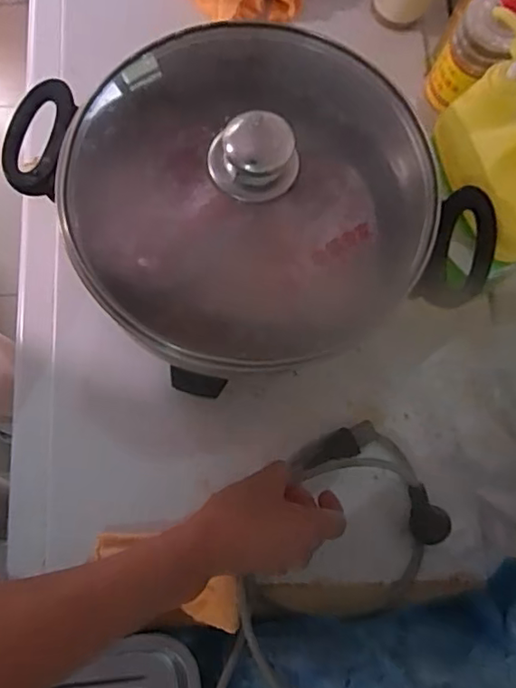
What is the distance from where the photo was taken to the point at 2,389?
36.29 inches

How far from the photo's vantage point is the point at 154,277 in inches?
18.90

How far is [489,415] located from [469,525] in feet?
0.374

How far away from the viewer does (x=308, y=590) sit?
557mm

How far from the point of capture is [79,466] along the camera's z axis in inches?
21.88

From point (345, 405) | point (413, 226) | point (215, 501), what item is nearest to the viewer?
point (215, 501)

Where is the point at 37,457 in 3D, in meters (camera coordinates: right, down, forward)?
(-0.238, 0.124, 0.551)

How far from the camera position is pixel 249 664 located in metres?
0.483

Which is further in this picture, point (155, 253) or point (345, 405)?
point (345, 405)

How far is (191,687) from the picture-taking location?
48.3 cm

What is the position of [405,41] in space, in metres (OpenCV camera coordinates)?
(0.169, -0.366, 0.767)

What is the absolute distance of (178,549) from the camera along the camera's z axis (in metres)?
0.419

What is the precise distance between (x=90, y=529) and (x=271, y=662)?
0.210m

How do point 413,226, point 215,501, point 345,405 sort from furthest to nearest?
point 345,405
point 413,226
point 215,501

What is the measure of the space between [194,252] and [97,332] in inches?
7.67

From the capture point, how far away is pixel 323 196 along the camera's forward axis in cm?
52.2

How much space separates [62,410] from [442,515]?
40.2cm

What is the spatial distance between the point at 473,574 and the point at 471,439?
13.6 cm

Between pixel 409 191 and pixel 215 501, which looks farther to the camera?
pixel 409 191

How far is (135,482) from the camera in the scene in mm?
556

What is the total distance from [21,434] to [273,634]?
322 millimetres

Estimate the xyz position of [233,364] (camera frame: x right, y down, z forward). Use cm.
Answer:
(-2.2, 1.8, 40.1)

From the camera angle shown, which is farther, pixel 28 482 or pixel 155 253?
pixel 28 482
